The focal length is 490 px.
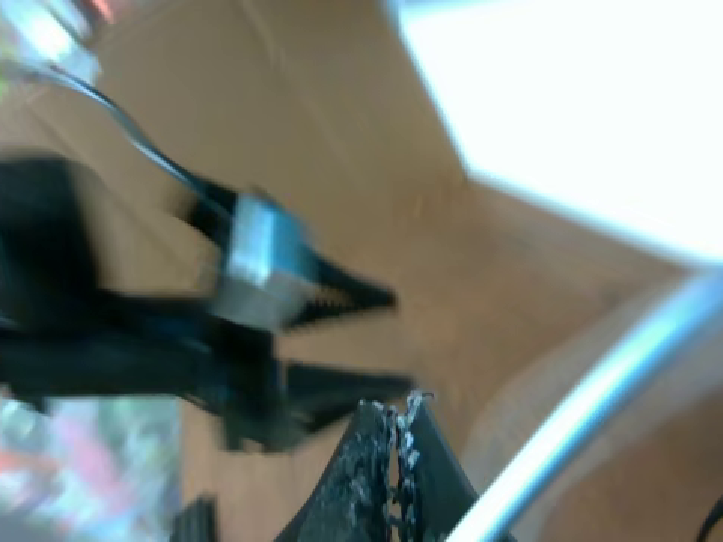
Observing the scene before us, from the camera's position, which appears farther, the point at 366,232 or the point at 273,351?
the point at 366,232

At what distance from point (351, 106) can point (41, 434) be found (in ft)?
3.07

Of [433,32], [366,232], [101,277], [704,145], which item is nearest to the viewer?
[101,277]

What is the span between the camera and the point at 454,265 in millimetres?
889

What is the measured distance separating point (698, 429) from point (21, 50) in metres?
1.07

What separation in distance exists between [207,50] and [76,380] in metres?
0.78

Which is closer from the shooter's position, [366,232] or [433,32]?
[433,32]

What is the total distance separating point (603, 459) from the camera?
0.50 m

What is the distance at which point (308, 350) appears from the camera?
933 millimetres

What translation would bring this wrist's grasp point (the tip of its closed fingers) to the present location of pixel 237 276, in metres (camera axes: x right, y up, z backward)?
(-0.055, 0.032, -0.111)

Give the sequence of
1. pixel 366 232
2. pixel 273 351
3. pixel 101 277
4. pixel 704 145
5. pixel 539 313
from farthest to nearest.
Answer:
pixel 366 232
pixel 539 313
pixel 704 145
pixel 273 351
pixel 101 277

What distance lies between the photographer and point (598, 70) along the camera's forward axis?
0.54 metres

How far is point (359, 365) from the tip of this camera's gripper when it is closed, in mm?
742

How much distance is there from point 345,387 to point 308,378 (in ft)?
0.07

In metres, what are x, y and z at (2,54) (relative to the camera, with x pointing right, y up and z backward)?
(-0.568, 0.343, -0.791)

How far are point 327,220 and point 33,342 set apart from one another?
32.84 inches

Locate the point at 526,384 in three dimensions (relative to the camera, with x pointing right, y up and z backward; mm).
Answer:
(213, -147, -621)

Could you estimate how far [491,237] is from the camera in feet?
2.94

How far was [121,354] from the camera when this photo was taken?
24.5cm

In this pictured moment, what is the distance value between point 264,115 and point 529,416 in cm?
71.0

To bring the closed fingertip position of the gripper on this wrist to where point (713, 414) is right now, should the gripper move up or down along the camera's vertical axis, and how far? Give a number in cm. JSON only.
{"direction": "down", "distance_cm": 11.1}

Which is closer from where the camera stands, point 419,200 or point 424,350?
point 424,350

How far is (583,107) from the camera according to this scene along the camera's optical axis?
1.984ft

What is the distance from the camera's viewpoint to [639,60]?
486 millimetres

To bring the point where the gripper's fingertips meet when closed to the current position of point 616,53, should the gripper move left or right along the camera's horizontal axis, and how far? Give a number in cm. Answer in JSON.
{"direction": "right", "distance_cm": 26.9}

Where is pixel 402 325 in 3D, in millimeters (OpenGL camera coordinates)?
(72, -94, -839)

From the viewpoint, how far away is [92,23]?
31.90 inches
